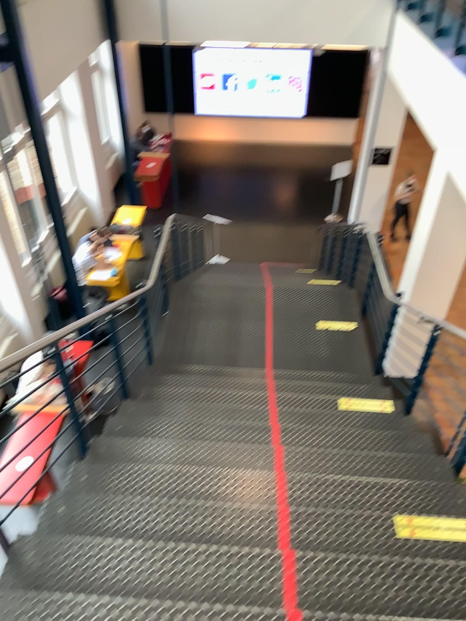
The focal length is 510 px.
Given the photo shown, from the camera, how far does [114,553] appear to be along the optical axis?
209cm

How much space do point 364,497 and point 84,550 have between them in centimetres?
139

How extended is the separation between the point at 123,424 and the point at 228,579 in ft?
5.50

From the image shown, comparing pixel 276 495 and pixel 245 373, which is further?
pixel 245 373

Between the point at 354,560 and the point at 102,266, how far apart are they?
199 centimetres

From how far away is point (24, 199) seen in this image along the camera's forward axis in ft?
7.98

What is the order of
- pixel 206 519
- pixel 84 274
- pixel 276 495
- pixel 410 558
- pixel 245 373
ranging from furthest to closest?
pixel 245 373, pixel 84 274, pixel 206 519, pixel 410 558, pixel 276 495

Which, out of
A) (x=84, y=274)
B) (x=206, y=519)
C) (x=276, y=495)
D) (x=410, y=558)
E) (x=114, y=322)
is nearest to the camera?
(x=276, y=495)

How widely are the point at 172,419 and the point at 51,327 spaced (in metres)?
1.12

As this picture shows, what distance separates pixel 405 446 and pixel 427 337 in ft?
2.36

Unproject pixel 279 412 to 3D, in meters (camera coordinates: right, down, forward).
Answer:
(0.35, 0.81, 3.83)

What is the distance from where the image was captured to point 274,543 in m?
2.19

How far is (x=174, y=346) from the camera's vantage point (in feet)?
16.3

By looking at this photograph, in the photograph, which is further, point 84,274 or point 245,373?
point 245,373

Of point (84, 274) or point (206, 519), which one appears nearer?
point (206, 519)

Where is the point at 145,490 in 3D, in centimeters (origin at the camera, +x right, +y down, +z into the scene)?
(-44, 95, 262)

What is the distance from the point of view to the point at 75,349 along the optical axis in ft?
10.1

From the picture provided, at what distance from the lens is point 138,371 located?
4641 millimetres

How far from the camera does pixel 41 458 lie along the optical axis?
2.51 metres

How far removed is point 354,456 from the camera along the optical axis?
308 cm

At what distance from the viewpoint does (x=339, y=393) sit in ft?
14.1

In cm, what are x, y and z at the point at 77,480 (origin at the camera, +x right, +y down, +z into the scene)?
(-81, 93, 269)

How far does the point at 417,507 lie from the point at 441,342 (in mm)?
1070
